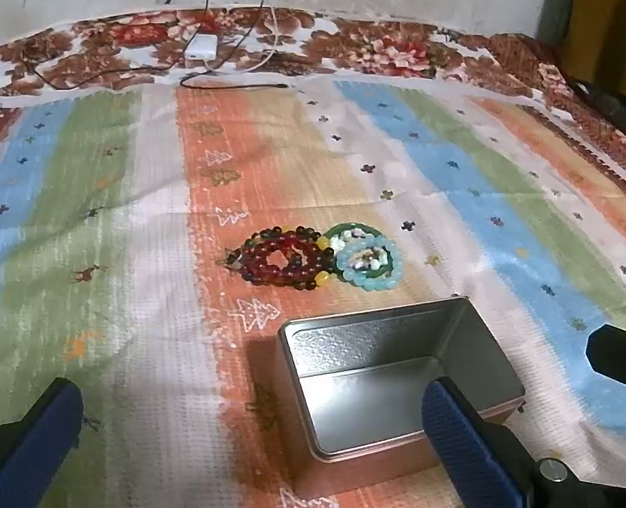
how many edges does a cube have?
a cube has twelve edges.
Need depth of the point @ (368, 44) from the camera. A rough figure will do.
962mm
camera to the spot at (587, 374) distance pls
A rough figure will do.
328mm
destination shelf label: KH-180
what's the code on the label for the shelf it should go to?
KH-180
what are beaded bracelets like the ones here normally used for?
they're worn around the wrist as jewelry.
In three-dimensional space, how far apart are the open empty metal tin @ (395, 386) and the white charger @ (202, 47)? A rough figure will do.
840mm
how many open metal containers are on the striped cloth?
just one
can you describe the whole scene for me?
a colorful striped cloth is spread out flat, with some beaded loops and a rectangular container sitting on it. behind it there's a brown and red floral fabric with a white box and some cables on top. dark blue and black gripper parts show at the lower edges.
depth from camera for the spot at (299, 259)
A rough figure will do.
393mm
